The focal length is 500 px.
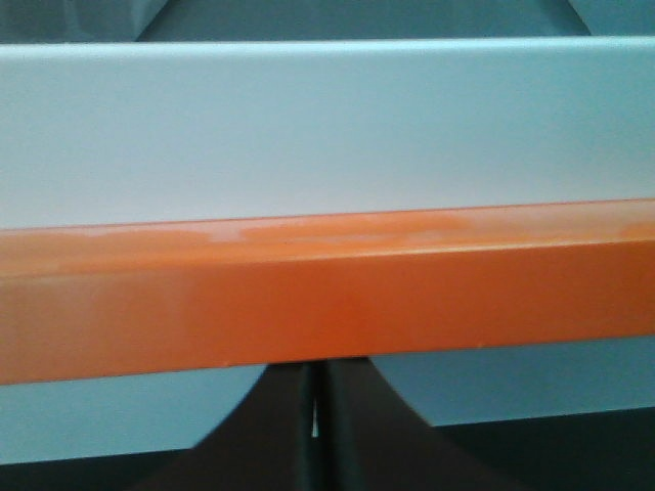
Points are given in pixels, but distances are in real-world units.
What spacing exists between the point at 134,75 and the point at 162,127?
1.2 cm

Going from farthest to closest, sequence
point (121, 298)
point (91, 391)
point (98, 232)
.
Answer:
point (91, 391)
point (98, 232)
point (121, 298)

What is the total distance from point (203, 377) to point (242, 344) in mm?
104

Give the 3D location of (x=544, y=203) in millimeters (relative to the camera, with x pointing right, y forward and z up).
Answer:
(59, 129, 5)

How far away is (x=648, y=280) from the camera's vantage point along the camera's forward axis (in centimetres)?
9.8

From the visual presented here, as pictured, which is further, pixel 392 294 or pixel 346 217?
pixel 346 217

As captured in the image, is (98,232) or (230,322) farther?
(98,232)

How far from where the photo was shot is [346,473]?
0.209ft

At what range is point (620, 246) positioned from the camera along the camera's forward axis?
0.10m

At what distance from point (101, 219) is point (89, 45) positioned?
0.04 meters

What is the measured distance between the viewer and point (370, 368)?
0.09m

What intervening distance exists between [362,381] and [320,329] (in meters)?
0.01

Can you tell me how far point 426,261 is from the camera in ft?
0.31

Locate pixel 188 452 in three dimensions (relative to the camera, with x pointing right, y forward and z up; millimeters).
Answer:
(-16, 66, -30)

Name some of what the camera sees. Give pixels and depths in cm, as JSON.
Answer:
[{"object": "orange bar", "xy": [328, 297], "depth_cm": 9.2}]

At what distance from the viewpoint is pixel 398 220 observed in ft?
0.38

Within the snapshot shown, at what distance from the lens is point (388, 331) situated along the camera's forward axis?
0.310 feet

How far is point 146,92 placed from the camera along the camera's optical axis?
109mm
